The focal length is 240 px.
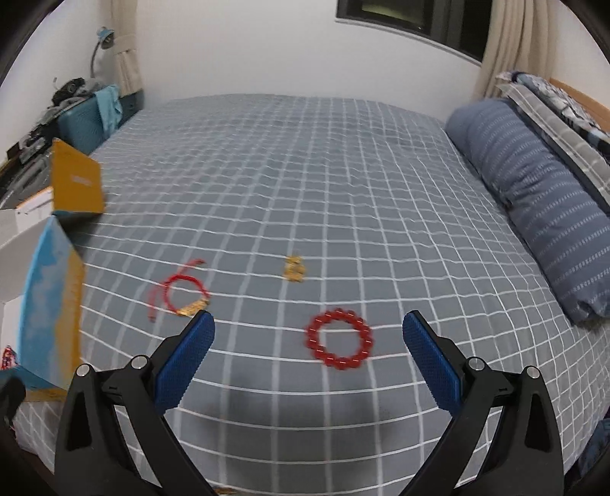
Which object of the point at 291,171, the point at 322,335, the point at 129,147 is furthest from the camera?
the point at 129,147

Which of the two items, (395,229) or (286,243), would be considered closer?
(286,243)

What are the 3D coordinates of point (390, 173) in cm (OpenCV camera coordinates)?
(20.0, -18.8, 54.8)

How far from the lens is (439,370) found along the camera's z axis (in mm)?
69

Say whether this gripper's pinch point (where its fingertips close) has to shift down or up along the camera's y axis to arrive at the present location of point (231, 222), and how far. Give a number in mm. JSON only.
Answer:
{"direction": "up", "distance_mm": 79}

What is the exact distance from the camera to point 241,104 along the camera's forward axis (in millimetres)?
779

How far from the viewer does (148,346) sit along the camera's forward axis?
204 millimetres

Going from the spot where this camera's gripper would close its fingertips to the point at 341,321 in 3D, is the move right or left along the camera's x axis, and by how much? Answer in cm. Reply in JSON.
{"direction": "right", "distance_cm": 3.5}

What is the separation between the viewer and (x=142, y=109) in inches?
33.83

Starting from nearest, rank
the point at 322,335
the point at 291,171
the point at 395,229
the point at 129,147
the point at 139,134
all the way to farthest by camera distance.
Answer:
the point at 322,335 < the point at 395,229 < the point at 291,171 < the point at 129,147 < the point at 139,134

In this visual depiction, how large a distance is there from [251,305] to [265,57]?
100.2 cm

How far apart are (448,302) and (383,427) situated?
7.43 inches

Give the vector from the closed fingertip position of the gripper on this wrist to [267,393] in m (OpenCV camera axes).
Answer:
(-0.043, 0.102, 0.062)

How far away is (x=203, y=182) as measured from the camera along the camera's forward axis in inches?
17.93

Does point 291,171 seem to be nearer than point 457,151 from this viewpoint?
Yes

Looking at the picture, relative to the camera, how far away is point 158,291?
0.257 metres

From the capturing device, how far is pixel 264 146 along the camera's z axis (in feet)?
1.949

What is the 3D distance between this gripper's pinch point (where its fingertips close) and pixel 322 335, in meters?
0.130

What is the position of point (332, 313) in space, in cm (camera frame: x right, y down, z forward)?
(2.4, 7.4, 26.1)

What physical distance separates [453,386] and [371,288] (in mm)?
239

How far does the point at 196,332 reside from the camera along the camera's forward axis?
8.9 centimetres

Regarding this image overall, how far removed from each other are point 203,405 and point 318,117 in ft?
2.764

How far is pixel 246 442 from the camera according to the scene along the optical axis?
155 mm

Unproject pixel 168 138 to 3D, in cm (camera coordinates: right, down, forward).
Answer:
(-49.5, -38.4, 64.3)

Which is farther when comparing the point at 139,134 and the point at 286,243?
the point at 139,134

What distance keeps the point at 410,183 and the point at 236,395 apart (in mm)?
553

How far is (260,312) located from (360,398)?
0.473 ft
